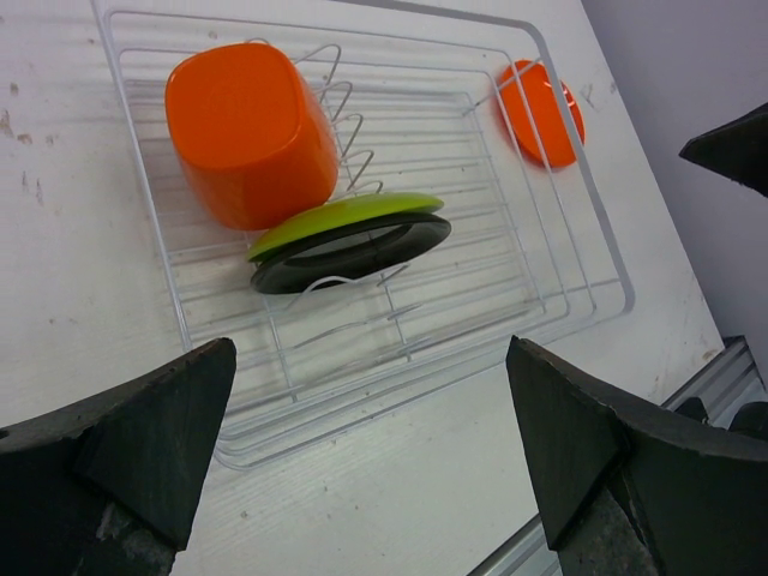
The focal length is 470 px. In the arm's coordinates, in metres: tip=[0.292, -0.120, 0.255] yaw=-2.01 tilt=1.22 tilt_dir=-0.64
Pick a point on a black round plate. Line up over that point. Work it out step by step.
Black round plate: at (360, 255)
Going straight down, the gripper lands at: (220, 417)
Error right in the picture ≈ 0.066 m
Error up in the picture ≈ 0.107 m
Picture right, in the arm's axes = (cos(yaw), sin(yaw)) = (cos(-2.01), sin(-2.01)) = (-0.425, -0.905)
Picture up, in the arm's axes = (-sin(yaw), cos(yaw)) = (0.905, -0.425)
Move = error right × picture right + error up × picture up = 0.066 × (-0.425, -0.905) + 0.107 × (0.905, -0.425) = (0.069, -0.105) m
Target = tip + move = (0.292, -0.120) + (0.069, -0.105) = (0.361, -0.225) m
Distance to move = √(0.069² + (-0.105)²) = 0.126 m
Lined up already (within 0.02 m)? 0.126 ≥ 0.02, so no
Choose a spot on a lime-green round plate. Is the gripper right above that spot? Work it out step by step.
Lime-green round plate: at (348, 220)
Going straight down, the gripper lands at: (220, 417)
Error right in the picture ≈ 0.043 m
Error up in the picture ≈ 0.116 m
Picture right, in the arm's axes = (cos(yaw), sin(yaw)) = (cos(-2.01), sin(-2.01)) = (-0.425, -0.905)
Picture up, in the arm's axes = (-sin(yaw), cos(yaw)) = (0.905, -0.425)
Move = error right × picture right + error up × picture up = 0.043 × (-0.425, -0.905) + 0.116 × (0.905, -0.425) = (0.087, -0.088) m
Target = tip + move = (0.292, -0.120) + (0.087, -0.088) = (0.379, -0.208) m
Distance to move = √(0.087² + (-0.088)²) = 0.124 m
Lined up (within 0.02 m)? 0.124 ≥ 0.02, so no
